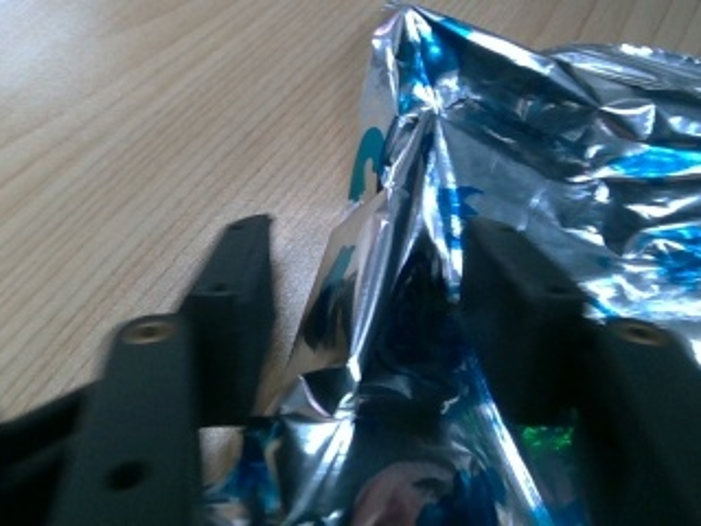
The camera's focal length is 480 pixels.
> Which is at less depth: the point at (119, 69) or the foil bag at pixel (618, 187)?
The foil bag at pixel (618, 187)
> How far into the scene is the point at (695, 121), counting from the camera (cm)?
Approx. 11.7 cm
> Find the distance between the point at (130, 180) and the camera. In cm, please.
Approx. 12.1 cm
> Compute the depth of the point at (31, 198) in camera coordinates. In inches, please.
Approx. 4.7 in
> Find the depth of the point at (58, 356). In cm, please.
Approx. 10.5 cm
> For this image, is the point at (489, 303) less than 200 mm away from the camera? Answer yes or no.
Yes
